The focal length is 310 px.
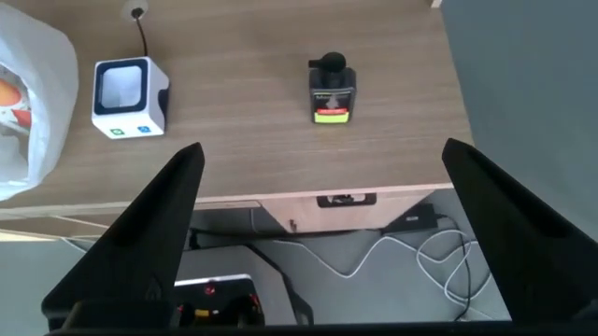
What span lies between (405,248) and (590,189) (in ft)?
2.506

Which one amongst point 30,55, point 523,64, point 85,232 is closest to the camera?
point 30,55

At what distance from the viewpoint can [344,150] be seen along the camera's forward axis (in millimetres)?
484

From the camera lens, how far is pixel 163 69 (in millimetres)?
559

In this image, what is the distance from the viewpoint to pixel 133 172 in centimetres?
49.1

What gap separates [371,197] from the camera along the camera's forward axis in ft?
1.801

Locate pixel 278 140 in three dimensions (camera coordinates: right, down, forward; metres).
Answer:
(-0.031, -0.042, 0.495)

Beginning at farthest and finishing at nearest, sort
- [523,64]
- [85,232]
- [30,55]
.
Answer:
1. [523,64]
2. [85,232]
3. [30,55]

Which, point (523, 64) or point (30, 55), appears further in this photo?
point (523, 64)

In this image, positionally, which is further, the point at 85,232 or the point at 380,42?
the point at 85,232

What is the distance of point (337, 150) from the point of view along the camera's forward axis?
1.591 feet

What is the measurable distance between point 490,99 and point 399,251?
0.789 m

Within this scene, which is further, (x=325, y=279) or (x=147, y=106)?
(x=325, y=279)

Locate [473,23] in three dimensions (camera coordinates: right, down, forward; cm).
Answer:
(85.7, -69.4, 145.9)

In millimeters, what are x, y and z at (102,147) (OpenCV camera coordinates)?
(-333, -32, 510)

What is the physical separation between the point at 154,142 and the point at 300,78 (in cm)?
27.3

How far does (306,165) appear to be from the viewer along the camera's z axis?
47.9 centimetres

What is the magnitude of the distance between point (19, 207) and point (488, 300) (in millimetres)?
1332

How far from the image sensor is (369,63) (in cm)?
54.0

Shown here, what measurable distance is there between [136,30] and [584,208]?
1573 millimetres

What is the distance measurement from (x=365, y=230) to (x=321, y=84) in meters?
0.869

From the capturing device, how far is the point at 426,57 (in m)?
0.540

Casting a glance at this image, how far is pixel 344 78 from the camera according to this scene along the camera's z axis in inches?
15.60
